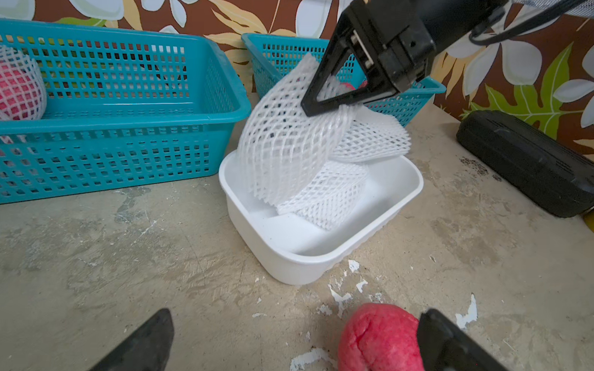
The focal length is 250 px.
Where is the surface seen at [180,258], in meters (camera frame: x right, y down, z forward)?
(-0.120, 0.069, 0.258)

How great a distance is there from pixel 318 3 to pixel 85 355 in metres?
0.64

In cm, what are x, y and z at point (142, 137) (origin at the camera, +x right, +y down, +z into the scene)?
(-15.5, -4.5, 25.2)

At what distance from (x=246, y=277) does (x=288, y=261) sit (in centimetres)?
6.7

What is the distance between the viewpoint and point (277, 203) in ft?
0.92

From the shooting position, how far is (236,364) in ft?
0.67

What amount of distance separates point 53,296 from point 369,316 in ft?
0.86

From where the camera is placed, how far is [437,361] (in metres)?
0.09

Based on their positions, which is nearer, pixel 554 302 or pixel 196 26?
pixel 554 302

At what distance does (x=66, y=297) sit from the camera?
0.21m

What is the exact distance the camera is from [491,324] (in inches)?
10.74

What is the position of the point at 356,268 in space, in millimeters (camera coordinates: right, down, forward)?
(68, 90, 289)

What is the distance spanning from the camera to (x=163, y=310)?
0.302ft

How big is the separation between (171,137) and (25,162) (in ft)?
0.41

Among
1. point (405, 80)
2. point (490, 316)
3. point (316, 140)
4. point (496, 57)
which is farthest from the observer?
point (496, 57)

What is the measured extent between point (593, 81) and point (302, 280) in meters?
0.70

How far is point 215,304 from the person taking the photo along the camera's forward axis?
233mm

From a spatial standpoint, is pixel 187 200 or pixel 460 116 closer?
pixel 187 200

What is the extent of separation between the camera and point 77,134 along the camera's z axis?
22.5 cm

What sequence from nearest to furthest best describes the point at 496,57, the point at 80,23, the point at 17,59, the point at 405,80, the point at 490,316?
the point at 405,80
the point at 490,316
the point at 17,59
the point at 80,23
the point at 496,57

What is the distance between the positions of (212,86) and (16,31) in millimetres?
253

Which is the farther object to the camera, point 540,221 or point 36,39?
point 540,221

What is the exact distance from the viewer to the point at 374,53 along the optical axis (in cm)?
17.4
